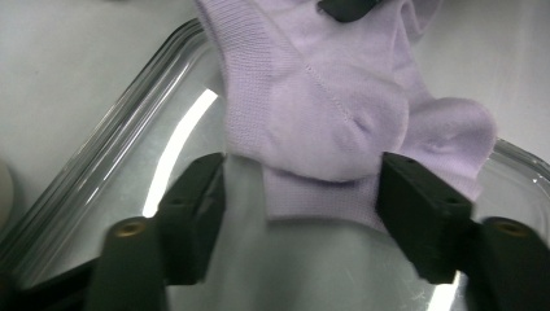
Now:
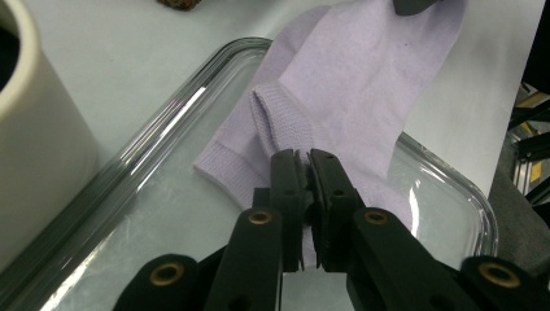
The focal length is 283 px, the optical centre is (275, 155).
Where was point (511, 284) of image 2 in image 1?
on the gripper
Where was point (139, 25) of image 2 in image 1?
[70, 24]
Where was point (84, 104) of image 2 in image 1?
[5, 130]
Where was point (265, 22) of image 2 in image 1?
out of view
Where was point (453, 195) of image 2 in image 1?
[509, 176]
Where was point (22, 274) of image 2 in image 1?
out of view
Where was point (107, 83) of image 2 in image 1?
[32, 101]
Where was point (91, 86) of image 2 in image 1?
[13, 107]
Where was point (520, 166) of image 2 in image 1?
out of view
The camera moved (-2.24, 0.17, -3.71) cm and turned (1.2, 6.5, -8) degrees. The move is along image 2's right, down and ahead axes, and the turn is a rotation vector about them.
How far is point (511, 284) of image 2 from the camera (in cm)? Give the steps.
Match in image 1: it moves with the camera, so can't triangulate
Depth ≈ 5.1 cm
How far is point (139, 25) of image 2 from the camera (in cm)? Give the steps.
Match in image 1: (70, 24)
Lens distortion: small
Corrected for the turn = (70, 24) rotated by (-1.2, -6.5, 8) degrees = (42, -12)
Shift in x = 42 − 139 = -97 px
Pixels from centre = 42 − 275 = -233 px
Depth = (focal length × move right − pixels from centre × move ahead) ÷ shift = (283 × (-2.24) − (-233) × (-3.71)) ÷ (-97) = (-633.92 − 864.43) ÷ (-97) = -1498.35 ÷ (-97) = 15.4 cm
